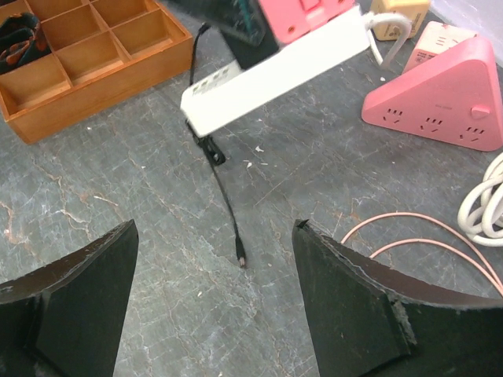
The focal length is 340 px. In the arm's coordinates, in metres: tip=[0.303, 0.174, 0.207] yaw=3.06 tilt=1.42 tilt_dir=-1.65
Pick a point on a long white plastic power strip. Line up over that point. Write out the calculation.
Long white plastic power strip: at (233, 90)
Going straight down, the gripper lands at: (226, 314)
Gap right in the image ≈ 0.011 m
Gap up in the image ≈ 0.149 m
Image right, in the arm's axes = (cos(yaw), sin(yaw)) = (cos(3.06), sin(3.06)) = (-0.997, 0.082)
Image up, in the arm's axes = (-sin(yaw), cos(yaw)) = (-0.082, -0.997)
Move = gap right * image right + gap up * image up = 0.011 * (-0.997, 0.082) + 0.149 * (-0.082, -0.997) = (-0.023, -0.148) m
Goal = tip + move = (0.303, 0.174) + (-0.023, -0.148) = (0.280, 0.026) m
Distance to move = sqrt((-0.023)^2 + (-0.148)^2) = 0.150 m
Lined up to begin with (within 0.02 m)? 0.150 >= 0.02, so no
